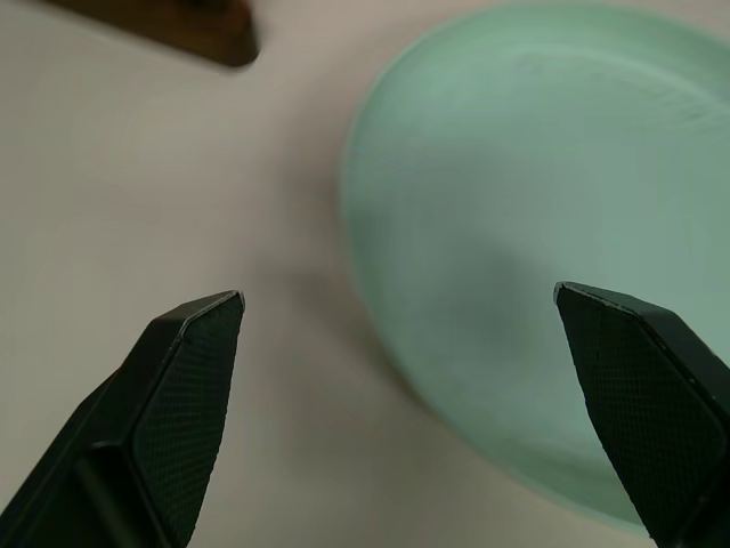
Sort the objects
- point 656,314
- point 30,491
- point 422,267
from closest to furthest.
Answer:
point 30,491 < point 656,314 < point 422,267

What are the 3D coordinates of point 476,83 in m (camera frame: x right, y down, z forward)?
(0.047, -0.078, 0.186)

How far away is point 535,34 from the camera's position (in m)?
0.190

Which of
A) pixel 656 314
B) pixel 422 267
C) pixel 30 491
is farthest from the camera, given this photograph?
pixel 422 267

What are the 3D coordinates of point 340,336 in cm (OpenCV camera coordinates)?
(-0.7, 2.0, 14.3)

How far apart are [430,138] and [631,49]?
0.104m

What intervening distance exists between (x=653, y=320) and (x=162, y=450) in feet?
0.256

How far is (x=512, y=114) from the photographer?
0.188 meters

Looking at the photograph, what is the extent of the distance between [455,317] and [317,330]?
45 millimetres

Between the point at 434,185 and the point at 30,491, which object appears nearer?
the point at 30,491

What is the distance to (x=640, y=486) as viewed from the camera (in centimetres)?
7.2

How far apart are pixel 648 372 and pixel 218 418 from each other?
0.074m

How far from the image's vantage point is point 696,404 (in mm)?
60

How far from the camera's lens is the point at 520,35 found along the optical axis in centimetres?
18.9

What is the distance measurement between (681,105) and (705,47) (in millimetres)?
24

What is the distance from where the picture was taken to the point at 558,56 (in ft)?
0.636

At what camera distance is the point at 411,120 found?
0.579ft

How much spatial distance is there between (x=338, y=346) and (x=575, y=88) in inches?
6.05

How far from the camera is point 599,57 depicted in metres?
0.196

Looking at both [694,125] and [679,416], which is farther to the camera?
[694,125]

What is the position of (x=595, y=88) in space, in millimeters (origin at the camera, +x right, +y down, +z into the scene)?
(102, -81, 197)

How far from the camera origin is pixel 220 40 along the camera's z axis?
0.179 metres
